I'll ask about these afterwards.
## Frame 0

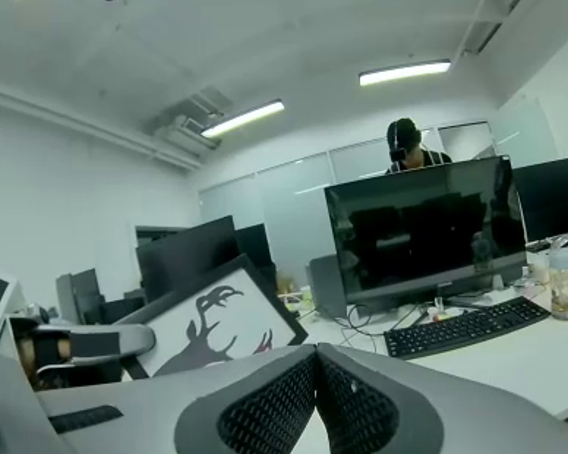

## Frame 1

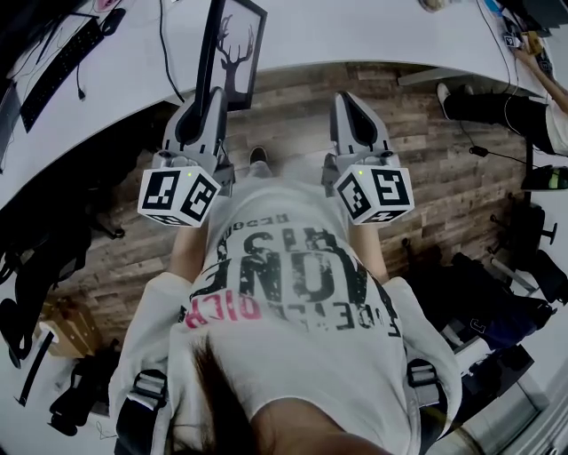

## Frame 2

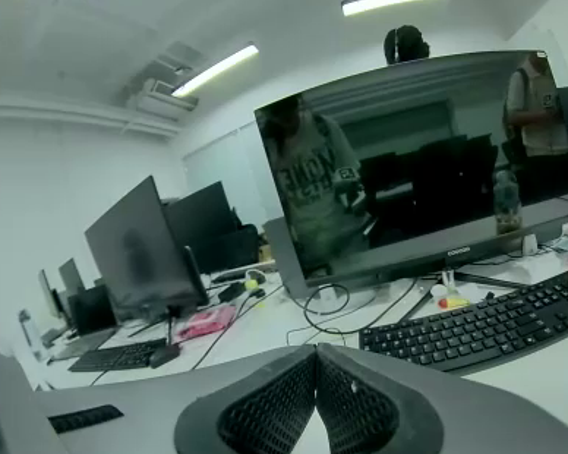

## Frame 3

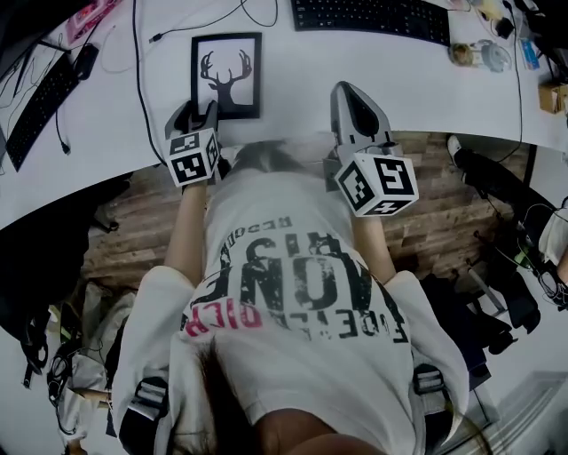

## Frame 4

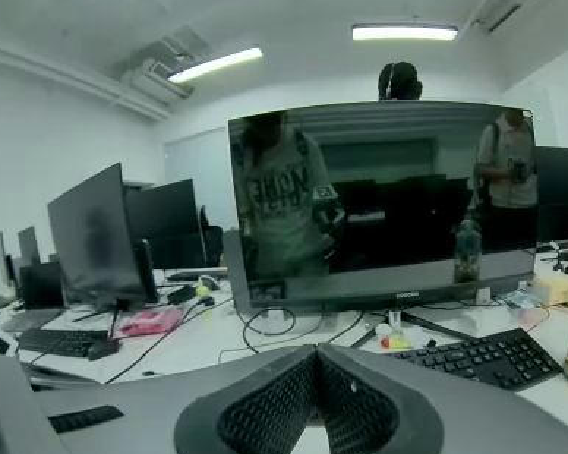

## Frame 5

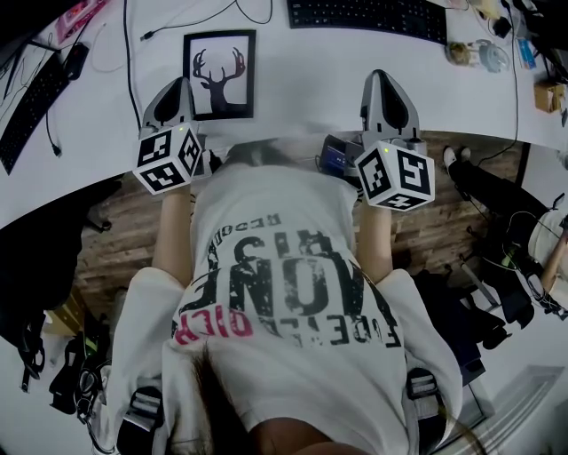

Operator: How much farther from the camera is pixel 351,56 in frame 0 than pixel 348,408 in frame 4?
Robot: 2.63 m
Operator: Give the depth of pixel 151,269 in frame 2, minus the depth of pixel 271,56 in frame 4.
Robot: -2.17 m
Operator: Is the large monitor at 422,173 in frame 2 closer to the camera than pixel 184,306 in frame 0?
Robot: no
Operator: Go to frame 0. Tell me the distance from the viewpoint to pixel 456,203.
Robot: roughly 0.52 m
